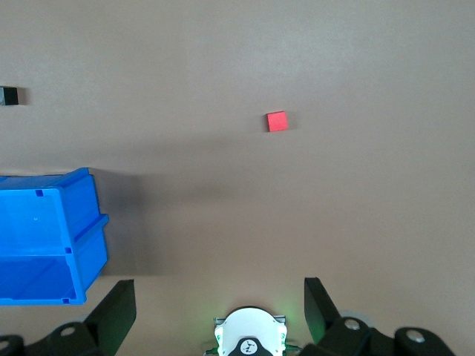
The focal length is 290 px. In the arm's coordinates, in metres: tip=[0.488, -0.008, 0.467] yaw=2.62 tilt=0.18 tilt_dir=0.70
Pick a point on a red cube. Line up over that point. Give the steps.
Red cube: at (277, 122)
Where the gripper would land: (245, 145)
Error right in the image ≈ 0.064 m
Error up in the image ≈ 0.052 m
Image right, in the arm's axes = (cos(yaw), sin(yaw)) = (cos(2.62), sin(2.62)) = (-0.867, 0.498)
Image up, in the arm's axes = (-sin(yaw), cos(yaw)) = (-0.498, -0.867)
Move = error right × image right + error up × image up = 0.064 × (-0.867, 0.498) + 0.052 × (-0.498, -0.867) = (-0.081, -0.013) m
Target = tip + move = (0.488, -0.008) + (-0.081, -0.013) = (0.407, -0.021) m
Distance to move = √((-0.081)² + (-0.013)²) = 0.082 m
Lined up before the move (within 0.02 m)? 0.082 ≥ 0.02, so no
